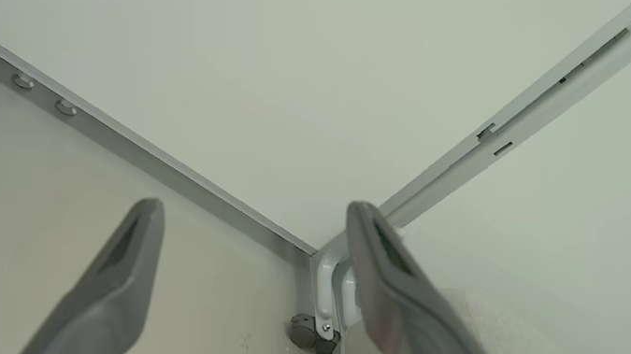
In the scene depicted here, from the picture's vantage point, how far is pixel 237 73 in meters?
0.753

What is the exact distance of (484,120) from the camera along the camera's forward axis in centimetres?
84.3

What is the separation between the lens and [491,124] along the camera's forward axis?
0.859 metres

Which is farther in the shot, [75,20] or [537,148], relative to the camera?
[537,148]

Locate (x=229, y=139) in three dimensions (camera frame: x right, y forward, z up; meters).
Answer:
(-0.155, 0.823, 0.069)

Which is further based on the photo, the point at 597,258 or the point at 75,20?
the point at 597,258

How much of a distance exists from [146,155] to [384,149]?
471mm

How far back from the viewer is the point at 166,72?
2.431ft

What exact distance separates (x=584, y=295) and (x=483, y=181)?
44.0cm

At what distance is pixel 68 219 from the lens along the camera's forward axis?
667 millimetres

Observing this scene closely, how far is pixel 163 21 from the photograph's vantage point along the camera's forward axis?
0.694 metres

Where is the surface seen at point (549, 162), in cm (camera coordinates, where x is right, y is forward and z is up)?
(41.9, 90.0, 2.5)

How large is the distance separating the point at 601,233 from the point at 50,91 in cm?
112.7

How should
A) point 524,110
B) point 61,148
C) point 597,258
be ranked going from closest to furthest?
1. point 61,148
2. point 524,110
3. point 597,258

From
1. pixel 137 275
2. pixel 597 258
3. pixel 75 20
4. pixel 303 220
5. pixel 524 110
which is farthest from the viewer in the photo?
pixel 597 258

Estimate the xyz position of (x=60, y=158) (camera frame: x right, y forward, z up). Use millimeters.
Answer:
(-437, 734, 34)

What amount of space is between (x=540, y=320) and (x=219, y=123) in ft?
2.947

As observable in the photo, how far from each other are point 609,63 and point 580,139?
0.137 meters

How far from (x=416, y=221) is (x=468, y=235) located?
0.117 meters

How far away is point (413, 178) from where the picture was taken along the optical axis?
0.906 m

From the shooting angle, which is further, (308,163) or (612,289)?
(612,289)

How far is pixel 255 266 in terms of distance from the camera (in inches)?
36.66

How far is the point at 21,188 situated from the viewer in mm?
642
